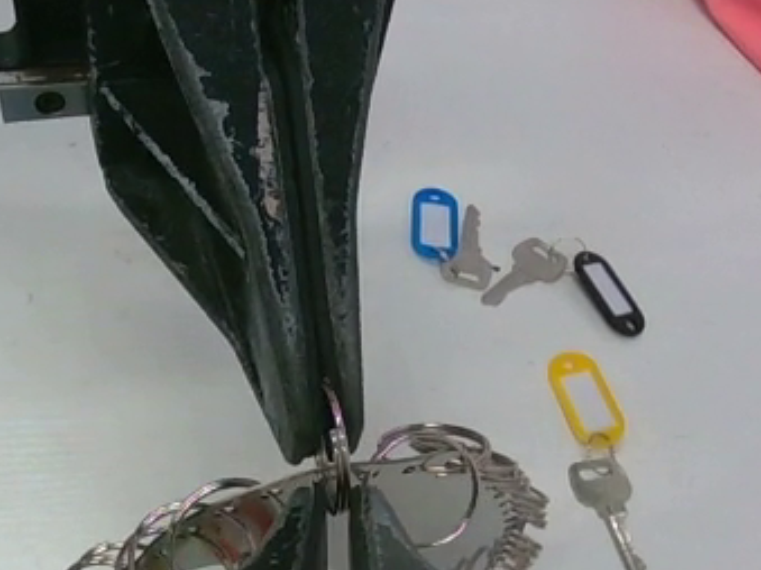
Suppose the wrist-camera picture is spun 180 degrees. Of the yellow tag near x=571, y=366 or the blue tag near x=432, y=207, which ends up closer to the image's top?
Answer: the yellow tag
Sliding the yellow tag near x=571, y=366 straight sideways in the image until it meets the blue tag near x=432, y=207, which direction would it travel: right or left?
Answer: left
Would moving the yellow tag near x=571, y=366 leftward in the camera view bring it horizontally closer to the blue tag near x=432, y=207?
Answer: yes
